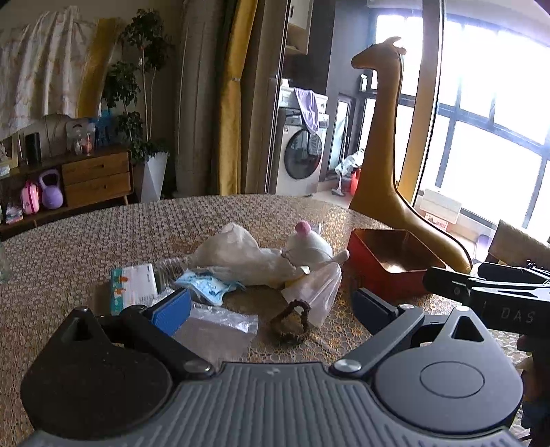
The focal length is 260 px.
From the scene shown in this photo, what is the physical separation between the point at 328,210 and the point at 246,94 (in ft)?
4.018

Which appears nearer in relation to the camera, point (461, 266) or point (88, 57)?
point (461, 266)

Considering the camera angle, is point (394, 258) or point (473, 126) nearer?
point (394, 258)

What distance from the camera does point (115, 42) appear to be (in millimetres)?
1159

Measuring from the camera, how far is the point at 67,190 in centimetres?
123.6

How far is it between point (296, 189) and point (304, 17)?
1.739 m

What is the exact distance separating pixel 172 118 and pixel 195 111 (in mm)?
234

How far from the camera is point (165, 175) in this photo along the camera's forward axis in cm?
188.5

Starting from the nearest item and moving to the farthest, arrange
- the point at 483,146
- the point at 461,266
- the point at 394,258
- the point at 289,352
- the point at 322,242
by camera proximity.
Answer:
the point at 289,352
the point at 322,242
the point at 394,258
the point at 461,266
the point at 483,146

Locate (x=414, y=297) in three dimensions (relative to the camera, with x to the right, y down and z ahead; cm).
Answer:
(28.6, 14.0, 45.0)

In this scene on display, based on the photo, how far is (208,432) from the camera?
1.48 inches

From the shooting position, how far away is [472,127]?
1.741 m

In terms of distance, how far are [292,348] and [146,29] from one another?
1.819m

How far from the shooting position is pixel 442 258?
804mm

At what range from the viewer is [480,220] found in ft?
6.241

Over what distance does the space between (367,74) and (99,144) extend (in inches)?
106.66

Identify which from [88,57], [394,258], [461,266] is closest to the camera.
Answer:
[394,258]

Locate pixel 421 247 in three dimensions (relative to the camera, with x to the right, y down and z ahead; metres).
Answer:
(0.352, 0.046, 0.533)

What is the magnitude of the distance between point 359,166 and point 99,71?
8.178ft

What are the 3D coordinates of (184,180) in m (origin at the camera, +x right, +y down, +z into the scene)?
(-0.662, -0.356, 1.849)

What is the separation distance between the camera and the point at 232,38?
52.27 inches

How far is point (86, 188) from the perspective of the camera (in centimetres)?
132.7

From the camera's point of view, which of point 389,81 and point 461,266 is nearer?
point 461,266
